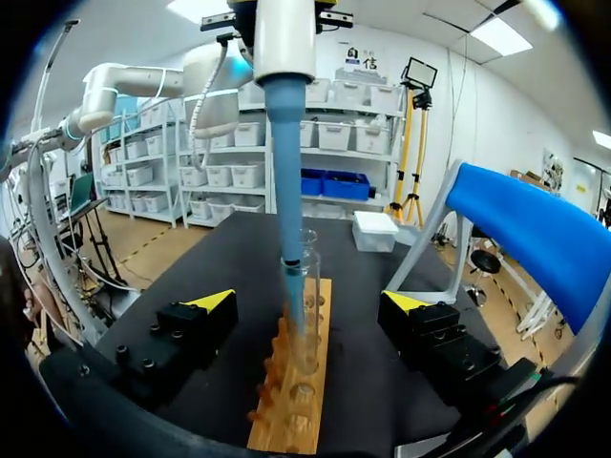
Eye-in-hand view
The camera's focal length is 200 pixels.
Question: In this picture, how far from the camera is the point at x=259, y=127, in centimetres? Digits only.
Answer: 173.9

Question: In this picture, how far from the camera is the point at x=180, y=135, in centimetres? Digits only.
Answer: 200.0

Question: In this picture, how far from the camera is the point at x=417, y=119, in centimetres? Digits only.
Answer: 183.8

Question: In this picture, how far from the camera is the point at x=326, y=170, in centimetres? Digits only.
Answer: 226.5

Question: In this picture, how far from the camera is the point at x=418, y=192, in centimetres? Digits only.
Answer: 218.9

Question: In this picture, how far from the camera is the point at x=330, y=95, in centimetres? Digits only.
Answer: 170.8

